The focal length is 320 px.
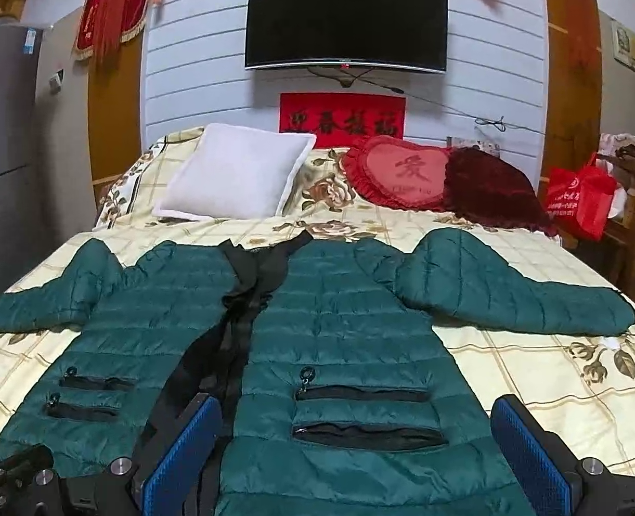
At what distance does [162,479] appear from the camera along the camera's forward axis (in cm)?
5.9

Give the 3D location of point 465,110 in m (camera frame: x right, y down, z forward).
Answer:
(0.579, -0.630, 1.120)

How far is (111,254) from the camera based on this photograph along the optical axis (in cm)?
47.0

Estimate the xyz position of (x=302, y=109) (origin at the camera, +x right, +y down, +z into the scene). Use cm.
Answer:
(-7.2, -60.0, 120.0)

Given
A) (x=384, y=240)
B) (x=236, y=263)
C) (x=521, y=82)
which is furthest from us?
(x=521, y=82)

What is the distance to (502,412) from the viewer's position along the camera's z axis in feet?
0.283

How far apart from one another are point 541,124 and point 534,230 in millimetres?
528

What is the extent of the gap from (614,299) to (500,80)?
1.065 m

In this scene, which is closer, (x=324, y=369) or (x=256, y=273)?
(x=324, y=369)

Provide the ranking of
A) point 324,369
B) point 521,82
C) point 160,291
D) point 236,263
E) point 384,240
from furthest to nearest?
point 521,82 > point 384,240 > point 236,263 > point 160,291 > point 324,369

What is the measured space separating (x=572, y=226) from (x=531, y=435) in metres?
1.287

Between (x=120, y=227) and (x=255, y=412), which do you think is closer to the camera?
(x=255, y=412)

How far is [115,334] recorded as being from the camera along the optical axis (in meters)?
0.326

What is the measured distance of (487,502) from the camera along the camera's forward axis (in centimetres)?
13.7

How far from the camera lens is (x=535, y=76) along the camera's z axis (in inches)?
37.98

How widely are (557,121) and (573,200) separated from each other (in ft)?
1.257

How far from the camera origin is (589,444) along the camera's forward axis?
17.5 cm

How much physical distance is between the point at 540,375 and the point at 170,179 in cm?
114.5

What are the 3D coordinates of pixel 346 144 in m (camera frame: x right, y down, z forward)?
(0.109, -0.467, 1.257)

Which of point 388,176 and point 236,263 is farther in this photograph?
point 388,176

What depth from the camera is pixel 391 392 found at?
246 millimetres

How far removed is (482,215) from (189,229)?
951mm

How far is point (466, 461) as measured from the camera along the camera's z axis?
0.170 metres
